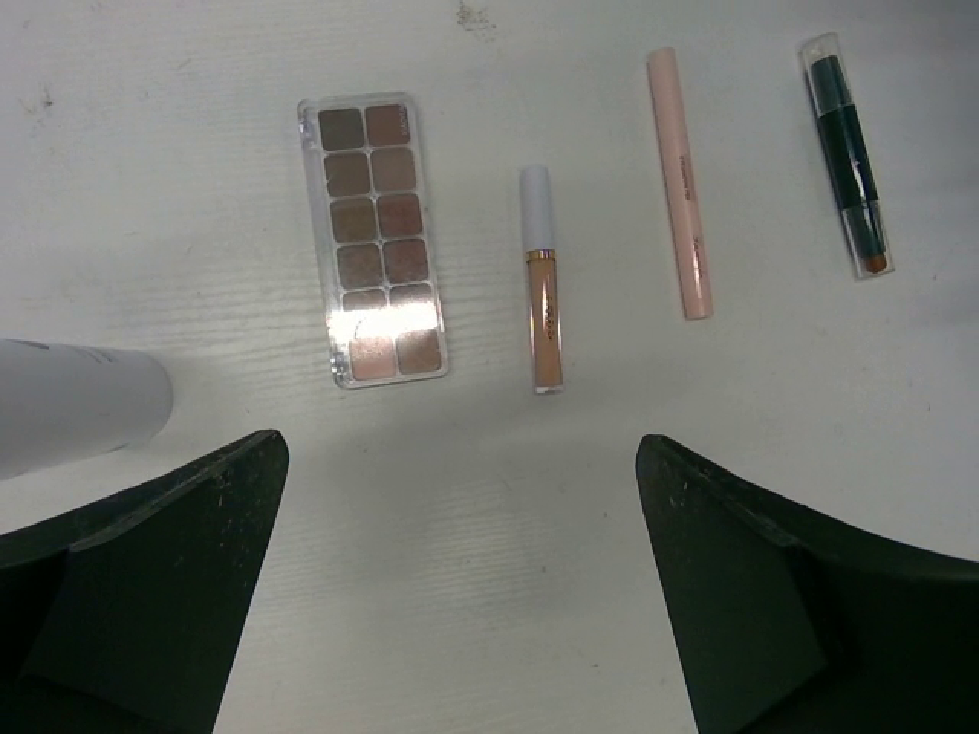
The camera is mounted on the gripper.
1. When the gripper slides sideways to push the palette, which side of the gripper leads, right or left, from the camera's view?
left
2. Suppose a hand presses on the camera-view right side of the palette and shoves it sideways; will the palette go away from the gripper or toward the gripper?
away from the gripper
